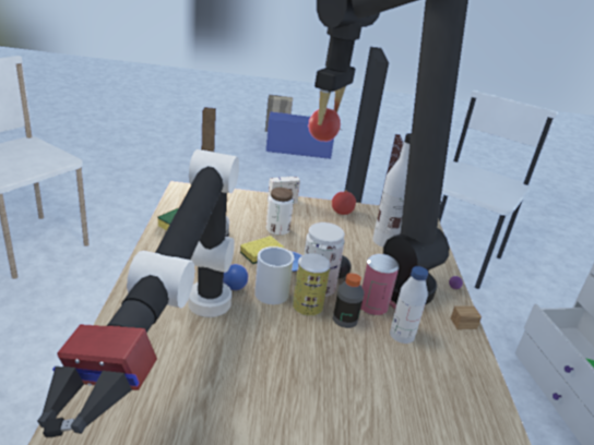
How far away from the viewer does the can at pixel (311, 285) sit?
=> approximately 1.09 metres
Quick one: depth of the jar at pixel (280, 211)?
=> approximately 1.36 metres
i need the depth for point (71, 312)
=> approximately 2.23 metres
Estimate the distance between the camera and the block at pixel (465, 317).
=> approximately 1.14 metres
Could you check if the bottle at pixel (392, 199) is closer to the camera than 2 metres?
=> yes
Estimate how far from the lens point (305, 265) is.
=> approximately 1.08 metres
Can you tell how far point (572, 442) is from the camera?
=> approximately 1.95 metres
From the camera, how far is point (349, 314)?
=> approximately 1.10 metres
